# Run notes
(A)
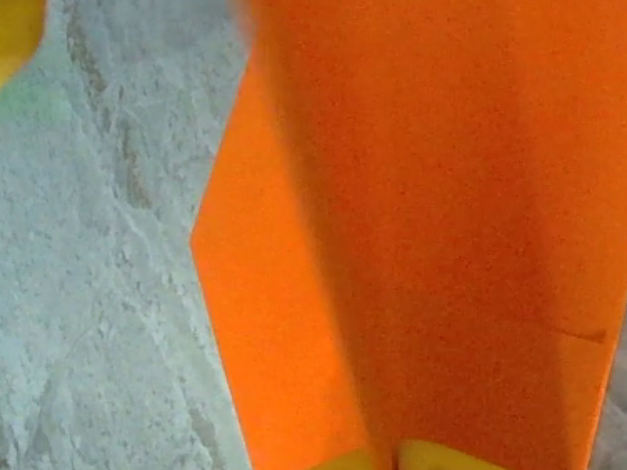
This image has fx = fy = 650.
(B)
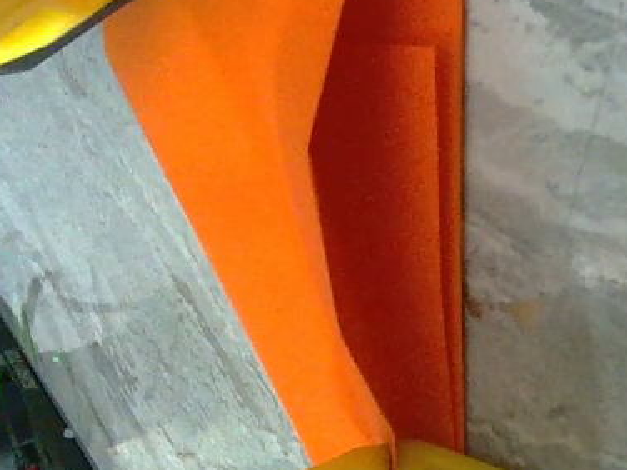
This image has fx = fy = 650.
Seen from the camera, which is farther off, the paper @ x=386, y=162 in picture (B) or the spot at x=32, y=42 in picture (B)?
the spot at x=32, y=42 in picture (B)
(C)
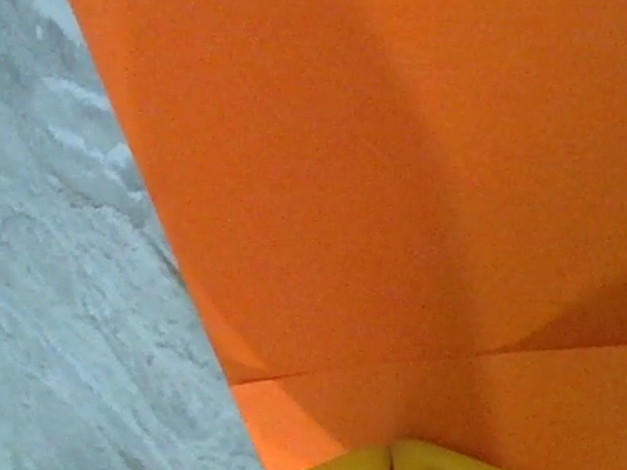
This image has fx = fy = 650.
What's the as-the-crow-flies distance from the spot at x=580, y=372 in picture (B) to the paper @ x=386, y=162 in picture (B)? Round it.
3 cm
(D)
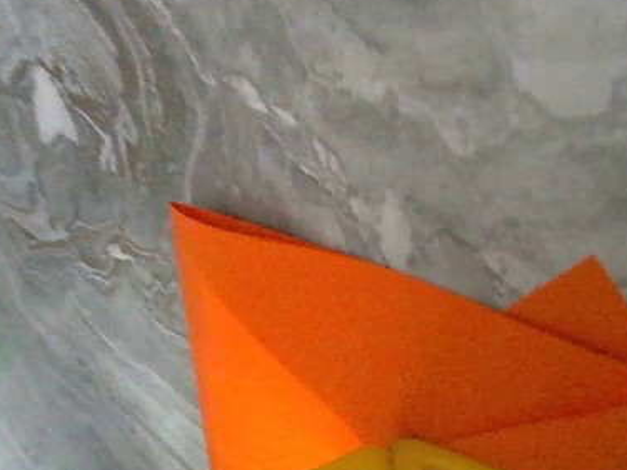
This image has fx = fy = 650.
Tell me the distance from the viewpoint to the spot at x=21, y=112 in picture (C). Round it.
15 cm
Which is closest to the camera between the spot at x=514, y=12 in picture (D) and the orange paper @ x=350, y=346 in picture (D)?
the spot at x=514, y=12 in picture (D)
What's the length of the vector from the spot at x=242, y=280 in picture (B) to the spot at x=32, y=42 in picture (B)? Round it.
5 cm
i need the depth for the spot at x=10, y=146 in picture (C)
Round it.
15 cm
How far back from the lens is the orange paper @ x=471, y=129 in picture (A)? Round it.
11 cm
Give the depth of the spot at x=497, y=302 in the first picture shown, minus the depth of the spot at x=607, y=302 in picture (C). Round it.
4 cm
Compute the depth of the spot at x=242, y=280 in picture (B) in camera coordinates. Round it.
13 cm
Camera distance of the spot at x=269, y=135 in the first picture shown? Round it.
15 cm
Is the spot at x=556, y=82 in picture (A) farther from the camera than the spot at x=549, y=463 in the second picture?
yes
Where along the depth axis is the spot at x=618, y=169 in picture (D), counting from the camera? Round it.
6 cm
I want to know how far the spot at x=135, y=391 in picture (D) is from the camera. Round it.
16 cm
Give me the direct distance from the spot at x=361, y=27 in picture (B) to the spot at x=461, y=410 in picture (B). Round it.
5 cm
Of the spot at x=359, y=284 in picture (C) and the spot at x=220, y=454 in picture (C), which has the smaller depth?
the spot at x=359, y=284 in picture (C)
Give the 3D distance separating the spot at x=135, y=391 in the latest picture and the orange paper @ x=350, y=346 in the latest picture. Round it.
9 cm
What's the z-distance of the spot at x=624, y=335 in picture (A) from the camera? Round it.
9 cm
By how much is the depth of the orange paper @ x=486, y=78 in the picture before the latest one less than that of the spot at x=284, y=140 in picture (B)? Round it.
3 cm
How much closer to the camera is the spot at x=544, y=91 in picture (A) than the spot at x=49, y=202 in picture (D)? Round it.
7 cm
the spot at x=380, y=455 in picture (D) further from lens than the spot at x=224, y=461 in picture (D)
no
